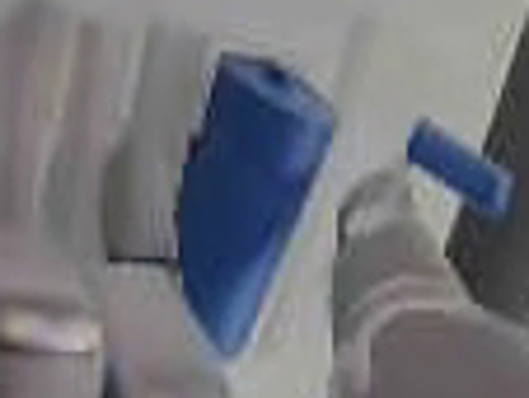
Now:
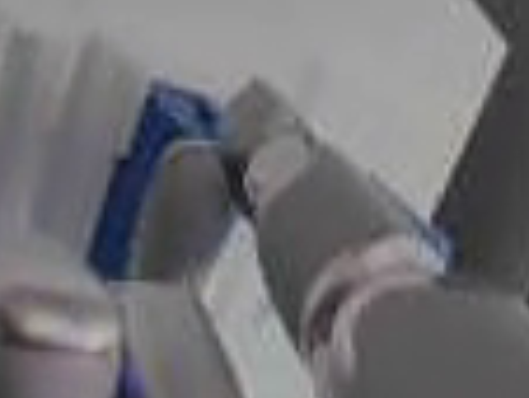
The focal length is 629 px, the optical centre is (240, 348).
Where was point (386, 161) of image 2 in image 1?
[436, 106]
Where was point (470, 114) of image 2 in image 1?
[513, 59]
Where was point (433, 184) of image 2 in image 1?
[479, 127]
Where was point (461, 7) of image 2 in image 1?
out of view
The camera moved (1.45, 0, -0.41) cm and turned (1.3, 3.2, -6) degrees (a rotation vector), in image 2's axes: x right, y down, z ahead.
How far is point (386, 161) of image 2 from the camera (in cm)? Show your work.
In image 1: (436, 106)
Lens distortion: too large to triangulate
Estimated depth ≈ 26.6 cm
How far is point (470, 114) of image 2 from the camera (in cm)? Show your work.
In image 1: (513, 59)
Lens distortion: too large to triangulate
Estimated depth ≈ 30.8 cm
